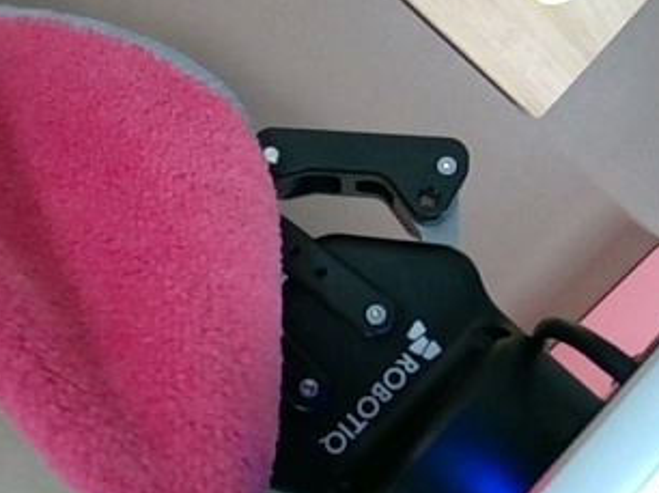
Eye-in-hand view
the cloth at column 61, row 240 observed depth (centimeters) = 15.5
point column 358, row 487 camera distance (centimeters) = 18.8
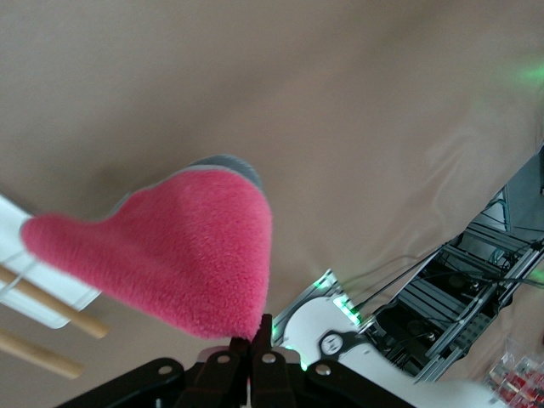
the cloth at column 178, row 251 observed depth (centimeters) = 15.5
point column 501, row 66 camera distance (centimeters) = 78.1
